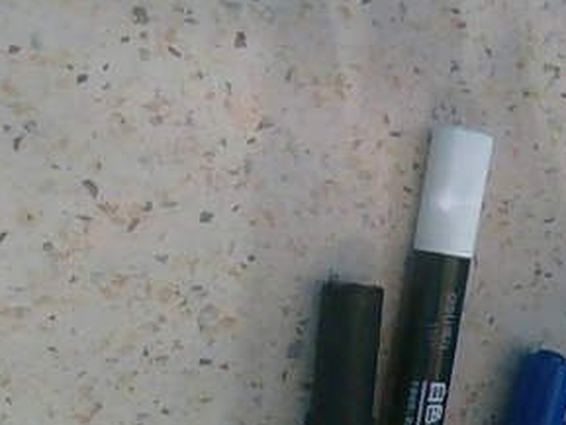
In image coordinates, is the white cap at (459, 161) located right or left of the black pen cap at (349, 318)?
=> right
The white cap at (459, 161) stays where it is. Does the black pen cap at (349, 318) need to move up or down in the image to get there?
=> up
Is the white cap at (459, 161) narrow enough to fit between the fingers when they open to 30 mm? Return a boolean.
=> True
